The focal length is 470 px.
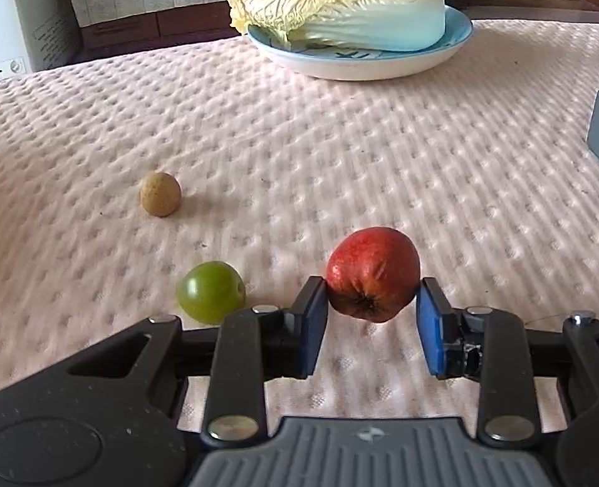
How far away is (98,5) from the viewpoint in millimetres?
1470

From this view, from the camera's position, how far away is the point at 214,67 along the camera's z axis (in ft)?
1.285

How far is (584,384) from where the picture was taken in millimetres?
68

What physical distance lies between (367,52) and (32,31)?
5.039 feet

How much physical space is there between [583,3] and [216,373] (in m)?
2.903

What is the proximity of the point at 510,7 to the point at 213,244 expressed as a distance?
241.6 centimetres

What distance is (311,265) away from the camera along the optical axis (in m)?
0.218

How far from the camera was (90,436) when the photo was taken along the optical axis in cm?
6.2

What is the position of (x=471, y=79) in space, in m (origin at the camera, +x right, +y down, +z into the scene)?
(0.138, -0.133, 0.346)

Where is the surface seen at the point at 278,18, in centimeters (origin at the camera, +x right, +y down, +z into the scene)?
(-2.2, -18.8, 36.5)

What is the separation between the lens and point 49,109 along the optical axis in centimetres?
36.6

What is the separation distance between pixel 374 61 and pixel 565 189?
0.163 metres

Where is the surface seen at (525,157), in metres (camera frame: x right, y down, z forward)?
(0.139, -0.051, 0.263)

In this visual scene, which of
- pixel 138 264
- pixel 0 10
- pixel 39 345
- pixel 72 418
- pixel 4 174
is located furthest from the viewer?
pixel 0 10

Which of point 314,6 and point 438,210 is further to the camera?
point 314,6

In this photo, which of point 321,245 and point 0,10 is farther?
point 0,10

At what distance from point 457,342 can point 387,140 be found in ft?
0.686

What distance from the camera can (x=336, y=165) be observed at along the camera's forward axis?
276 mm

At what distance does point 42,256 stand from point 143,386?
0.649ft

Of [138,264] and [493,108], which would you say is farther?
[493,108]

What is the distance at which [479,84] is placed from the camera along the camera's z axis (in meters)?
0.340

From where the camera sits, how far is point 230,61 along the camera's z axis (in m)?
0.399

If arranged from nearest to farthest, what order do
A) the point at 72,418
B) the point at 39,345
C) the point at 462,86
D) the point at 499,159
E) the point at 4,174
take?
the point at 72,418 < the point at 39,345 < the point at 499,159 < the point at 4,174 < the point at 462,86
